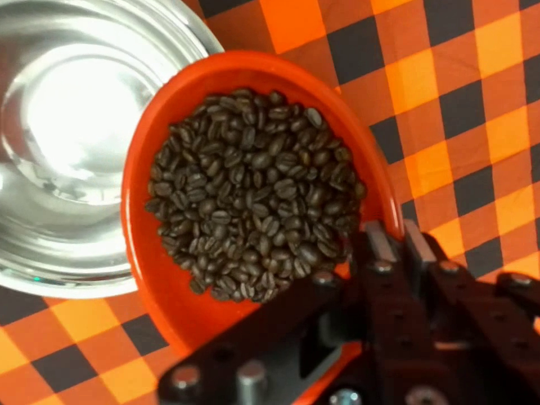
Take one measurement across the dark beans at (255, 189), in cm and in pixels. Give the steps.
True span: about 11.2 cm
Opposite edges: (159, 236), (347, 146)
Apparent span = sqrt((347 - 159)^2 + (236 - 146)^2) = 208 px
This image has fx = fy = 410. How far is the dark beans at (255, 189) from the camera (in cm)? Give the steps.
Depth = focal length * true span / apparent span = 410 * 11.2 / 208 = 22.1 cm
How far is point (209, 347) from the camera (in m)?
0.092
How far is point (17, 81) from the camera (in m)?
0.267
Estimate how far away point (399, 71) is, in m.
0.342
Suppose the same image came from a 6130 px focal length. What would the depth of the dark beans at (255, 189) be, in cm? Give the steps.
Depth = focal length * true span / apparent span = 6130 * 11.2 / 208 = 330.1 cm
